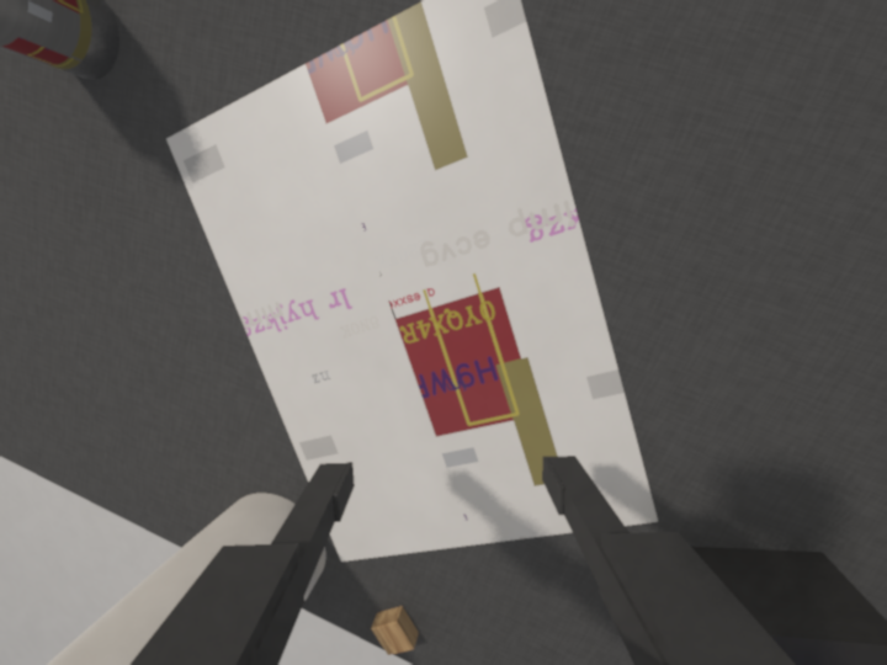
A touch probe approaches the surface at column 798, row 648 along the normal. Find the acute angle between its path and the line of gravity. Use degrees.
~0 deg.
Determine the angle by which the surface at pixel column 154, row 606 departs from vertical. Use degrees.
~1 deg.
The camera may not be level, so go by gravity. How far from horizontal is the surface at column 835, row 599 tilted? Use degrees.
~90 deg.
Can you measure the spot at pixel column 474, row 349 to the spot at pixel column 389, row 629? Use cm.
~20.5 centimetres.
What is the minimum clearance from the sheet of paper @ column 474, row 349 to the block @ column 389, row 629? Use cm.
~4.0 centimetres.
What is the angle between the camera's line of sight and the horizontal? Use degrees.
~72 deg.
